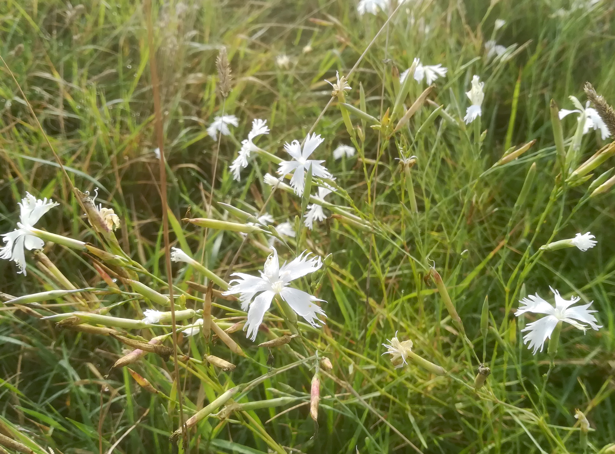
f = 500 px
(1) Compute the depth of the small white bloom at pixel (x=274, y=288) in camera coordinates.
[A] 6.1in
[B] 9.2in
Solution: A
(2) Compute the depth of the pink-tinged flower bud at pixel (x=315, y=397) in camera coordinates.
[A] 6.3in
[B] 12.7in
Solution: A
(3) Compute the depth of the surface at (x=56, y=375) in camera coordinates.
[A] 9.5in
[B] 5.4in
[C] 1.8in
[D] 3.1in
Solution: A
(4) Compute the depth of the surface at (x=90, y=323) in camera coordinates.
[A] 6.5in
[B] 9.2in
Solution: A
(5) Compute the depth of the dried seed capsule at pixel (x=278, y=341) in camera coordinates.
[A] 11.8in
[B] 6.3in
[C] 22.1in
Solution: B
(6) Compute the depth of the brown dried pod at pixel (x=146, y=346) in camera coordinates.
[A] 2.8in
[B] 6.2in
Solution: B
